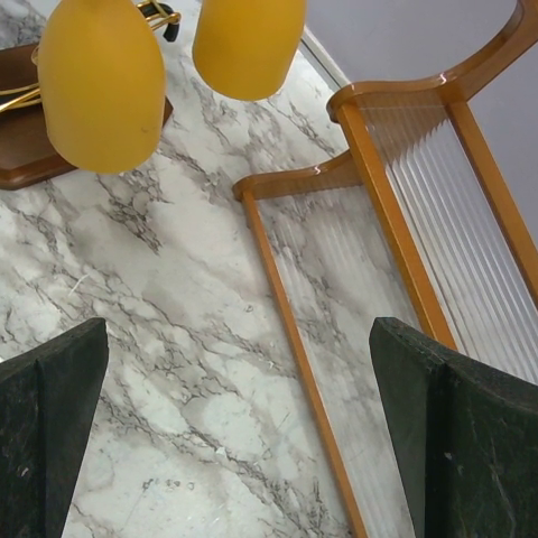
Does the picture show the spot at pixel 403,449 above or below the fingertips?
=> Below
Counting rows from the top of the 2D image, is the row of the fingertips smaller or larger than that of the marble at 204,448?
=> Smaller
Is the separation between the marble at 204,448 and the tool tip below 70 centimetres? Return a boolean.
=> True
